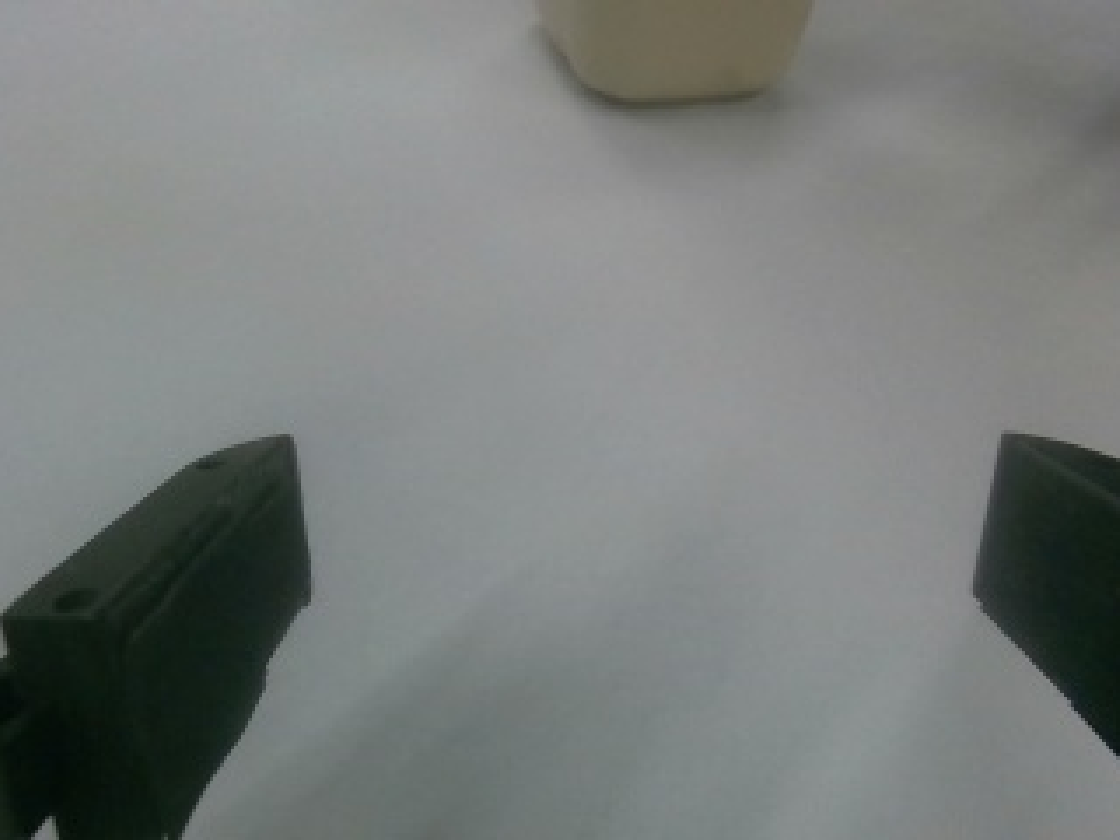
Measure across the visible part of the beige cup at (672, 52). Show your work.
Physical size: about 8.2 cm
Edges: (554, 52), (796, 52)
Size in the image = 796 - 554 = 242 px
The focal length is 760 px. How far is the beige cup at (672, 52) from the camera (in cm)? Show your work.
Distance = focal length * physical size / size in the image = 760 * 8.2 / 242 = 25.8 cm
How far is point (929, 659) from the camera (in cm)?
14.4
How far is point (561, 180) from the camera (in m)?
0.228
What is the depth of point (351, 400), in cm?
16.8
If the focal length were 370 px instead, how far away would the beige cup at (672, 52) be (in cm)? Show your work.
Distance = focal length * physical size / size in the image = 370 * 8.2 / 242 = 12.5 cm
